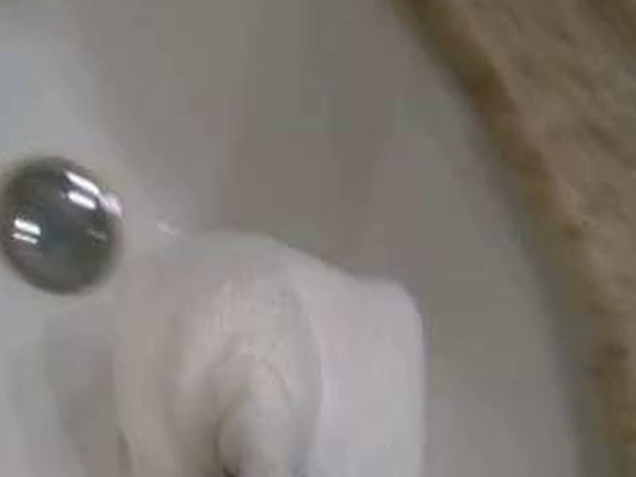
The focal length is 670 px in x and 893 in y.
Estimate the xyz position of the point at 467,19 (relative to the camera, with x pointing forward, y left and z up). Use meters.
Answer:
(0.279, -0.058, 0.065)

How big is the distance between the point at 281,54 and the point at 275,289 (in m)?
0.123

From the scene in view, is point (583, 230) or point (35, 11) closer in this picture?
point (583, 230)

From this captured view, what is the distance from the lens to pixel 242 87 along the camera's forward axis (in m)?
0.339

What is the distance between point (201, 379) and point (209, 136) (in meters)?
0.150

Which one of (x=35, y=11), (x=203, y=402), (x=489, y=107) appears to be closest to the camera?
(x=203, y=402)

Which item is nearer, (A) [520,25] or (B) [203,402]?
(B) [203,402]

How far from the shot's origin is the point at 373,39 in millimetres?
304

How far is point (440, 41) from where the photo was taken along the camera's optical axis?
11.17 inches

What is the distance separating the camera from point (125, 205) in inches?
13.52

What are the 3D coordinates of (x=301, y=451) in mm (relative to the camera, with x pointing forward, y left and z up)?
(216, 6, -52)

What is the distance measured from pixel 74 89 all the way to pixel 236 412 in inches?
7.79

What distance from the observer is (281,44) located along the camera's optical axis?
1.075 feet

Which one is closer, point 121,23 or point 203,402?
point 203,402

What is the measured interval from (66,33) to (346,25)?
0.493 ft

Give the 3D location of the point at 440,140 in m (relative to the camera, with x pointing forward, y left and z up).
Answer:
(0.294, -0.050, 0.031)

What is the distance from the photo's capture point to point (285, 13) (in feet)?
1.063

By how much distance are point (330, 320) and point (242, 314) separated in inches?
1.28

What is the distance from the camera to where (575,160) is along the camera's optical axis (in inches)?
10.53

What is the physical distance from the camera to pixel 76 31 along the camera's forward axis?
34.4cm

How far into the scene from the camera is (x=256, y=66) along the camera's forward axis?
1.097 feet

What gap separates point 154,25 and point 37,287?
12.0cm

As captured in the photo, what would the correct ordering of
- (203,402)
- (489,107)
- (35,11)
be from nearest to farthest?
1. (203,402)
2. (489,107)
3. (35,11)
